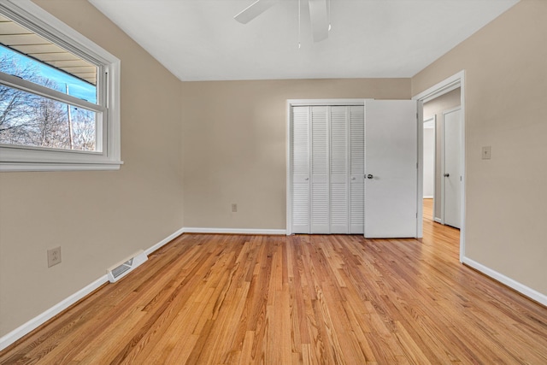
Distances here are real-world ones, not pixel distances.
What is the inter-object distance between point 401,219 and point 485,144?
1413mm

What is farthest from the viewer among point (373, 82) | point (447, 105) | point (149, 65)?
point (447, 105)

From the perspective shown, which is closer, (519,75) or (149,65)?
(519,75)

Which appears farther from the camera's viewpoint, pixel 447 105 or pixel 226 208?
pixel 447 105

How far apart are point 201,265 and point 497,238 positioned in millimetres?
2832

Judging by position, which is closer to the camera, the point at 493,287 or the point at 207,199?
the point at 493,287

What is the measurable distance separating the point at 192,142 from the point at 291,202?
1.78 meters

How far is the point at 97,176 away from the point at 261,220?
6.99 ft

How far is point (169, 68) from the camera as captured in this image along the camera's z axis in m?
3.01

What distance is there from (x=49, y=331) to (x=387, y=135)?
3.86 m

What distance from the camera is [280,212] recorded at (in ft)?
11.2

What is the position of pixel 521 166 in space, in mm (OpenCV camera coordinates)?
(2022, -132, 1815)

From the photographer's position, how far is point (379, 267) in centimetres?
229

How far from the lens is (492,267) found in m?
2.06

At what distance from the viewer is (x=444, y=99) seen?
411 centimetres

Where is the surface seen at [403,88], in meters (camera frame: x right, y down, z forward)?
(1.94, -1.40, 3.31)

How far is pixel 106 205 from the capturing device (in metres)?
2.00

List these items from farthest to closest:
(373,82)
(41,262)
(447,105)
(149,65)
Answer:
(447,105), (373,82), (149,65), (41,262)

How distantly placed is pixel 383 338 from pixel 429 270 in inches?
50.4

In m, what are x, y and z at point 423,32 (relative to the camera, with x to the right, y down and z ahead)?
(1.49, -1.49, 2.21)

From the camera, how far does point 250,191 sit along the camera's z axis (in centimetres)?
344

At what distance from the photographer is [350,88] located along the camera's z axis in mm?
3307

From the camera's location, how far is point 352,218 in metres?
3.41
